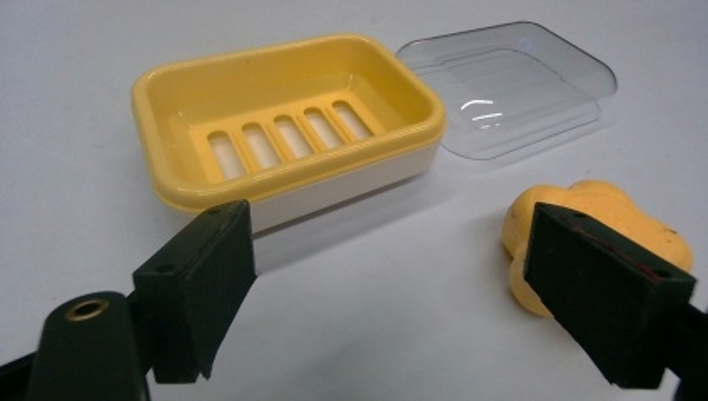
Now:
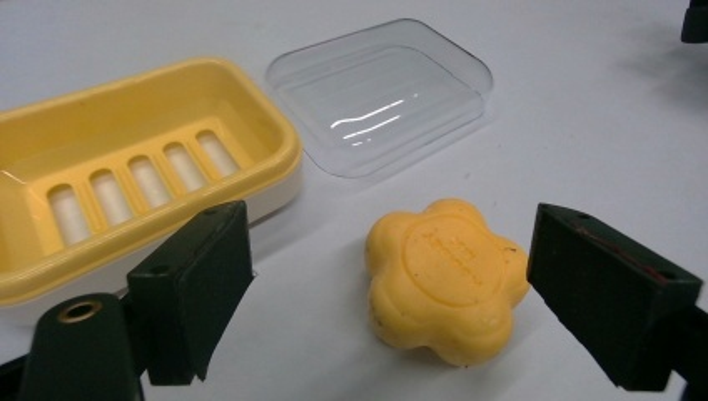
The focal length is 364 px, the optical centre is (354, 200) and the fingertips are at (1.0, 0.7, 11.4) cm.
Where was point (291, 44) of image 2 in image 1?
[408, 38]
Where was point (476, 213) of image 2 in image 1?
[626, 195]
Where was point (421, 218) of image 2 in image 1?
[572, 192]
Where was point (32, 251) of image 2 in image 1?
[200, 179]
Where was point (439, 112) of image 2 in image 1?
[557, 111]
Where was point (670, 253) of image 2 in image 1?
out of view
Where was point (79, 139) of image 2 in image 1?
[238, 93]
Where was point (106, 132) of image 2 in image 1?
[259, 90]
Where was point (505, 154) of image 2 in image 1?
[626, 156]
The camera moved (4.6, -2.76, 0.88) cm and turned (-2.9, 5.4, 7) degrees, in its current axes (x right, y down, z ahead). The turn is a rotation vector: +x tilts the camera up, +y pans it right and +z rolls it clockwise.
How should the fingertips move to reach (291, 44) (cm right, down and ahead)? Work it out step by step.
In image 1: (408, 38)
Lens distortion: small
Without the rotation = (408, 38) rotated by (2.9, -5.4, -7) degrees = (353, 13)
Parallax in x = 353 - 291 = 62 px
Pixels from centre = 353 - 354 = -1 px
Depth = (focal length × move right - pixels from centre × move ahead) / parallax = (364 × 4.6 - (-1) × 0.88) / 62 = (1674.4 - (-0.88)) / 62 = 1675.28 / 62 = 27.0 cm
Right of the camera ≈ -4.7 cm
Down from the camera ≈ -11.7 cm
Offset = (right, down, depth) - fingertips = (-4.7, -11.7, 27.0) - (1.0, 0.7, 11.4) = (-5.7, -12.4, 15.6) cm
Between the fingers? no
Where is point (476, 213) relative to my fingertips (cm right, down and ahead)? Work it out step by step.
In image 1: (626, 195)
Lens distortion: small
Without the rotation = (626, 195) rotated by (2.9, -5.4, -7) degrees = (573, 148)
Parallax in x = 573 - 476 = 97 px
Pixels from centre = 573 - 354 = 219 px
Depth = (focal length × move right - pixels from centre × move ahead) / parallax = (364 × 4.6 - 219 × 0.88) / 97 = (1674.4 - 192.72) / 97 = 1481.68 / 97 = 15.3 cm
Right of the camera = (x - centre x) × depth / focal length = (476 - 354) × 15.3 / 364 = 5.1 cm
Down from the camera = (y - centre y) × depth / focal length = (213 - 200) × 15.3 / 364 = 0.5 cm
Offset = (right, down, depth) - fingertips = (5.1, 0.5, 15.3) - (1.0, 0.7, 11.4) = (4.1, -0.2, 3.9) cm
Between the fingers? no
